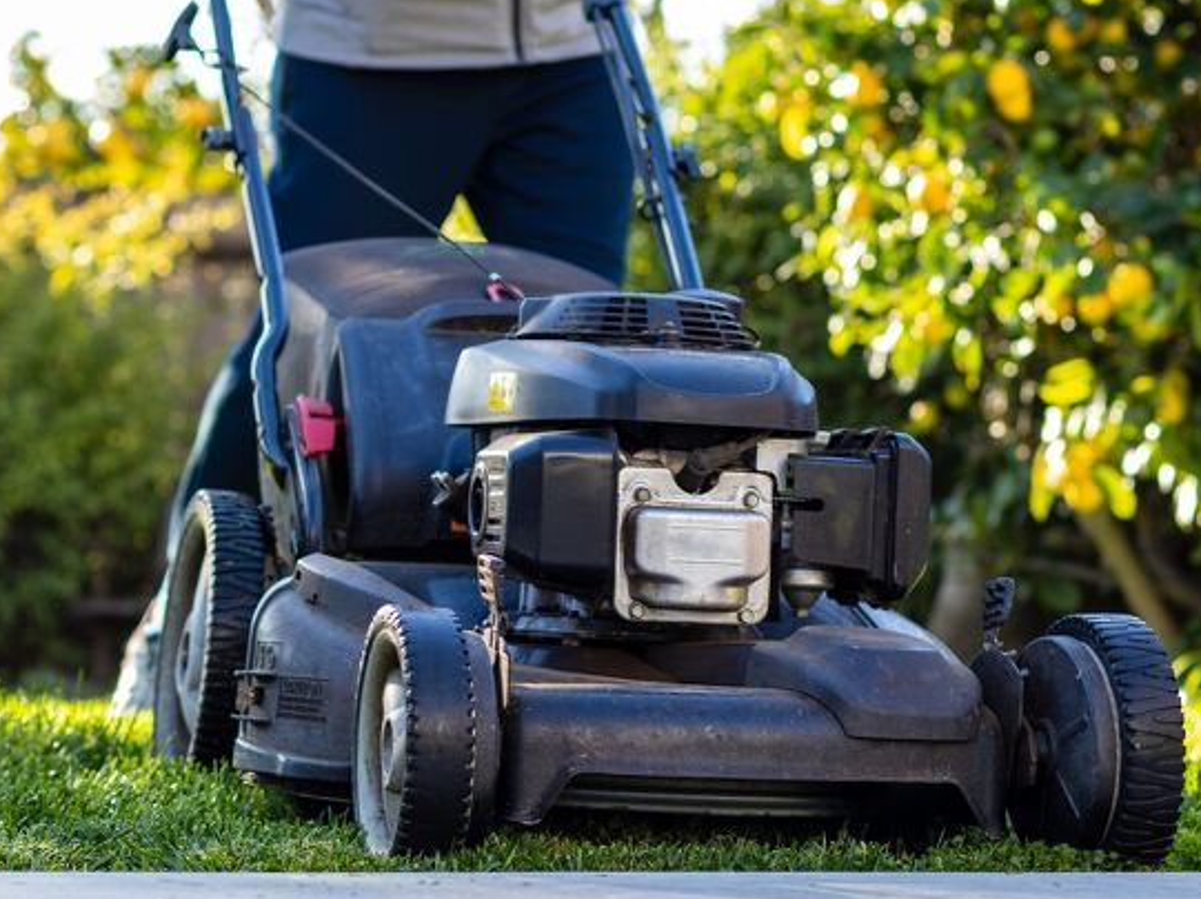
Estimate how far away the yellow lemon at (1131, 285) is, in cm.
800.0
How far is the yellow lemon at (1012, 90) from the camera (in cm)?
834.7
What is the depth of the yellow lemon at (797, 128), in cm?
892.7
